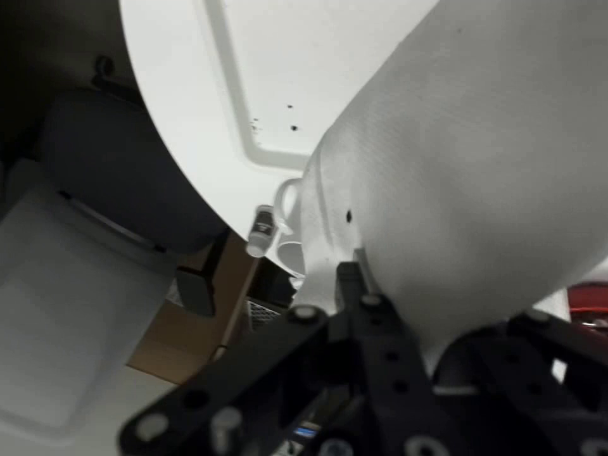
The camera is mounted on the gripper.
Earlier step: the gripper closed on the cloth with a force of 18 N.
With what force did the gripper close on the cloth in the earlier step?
The gripper closed on the cloth with a force of 18 N.

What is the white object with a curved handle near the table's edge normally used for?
Holding drinks

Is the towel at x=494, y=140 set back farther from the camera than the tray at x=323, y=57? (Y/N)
N

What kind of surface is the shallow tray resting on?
It is resting on a white tabletop with a curved edge.

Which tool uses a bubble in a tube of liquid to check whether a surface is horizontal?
A spirit level

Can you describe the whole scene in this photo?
A black gripper is next to a large piece of white cloth above a white table. A shallow white tray with a few dark specks lies on the table, with a white cup and a small bottle near the edge. Grey chairs and a brown cardboard box can be seen beyond the table.

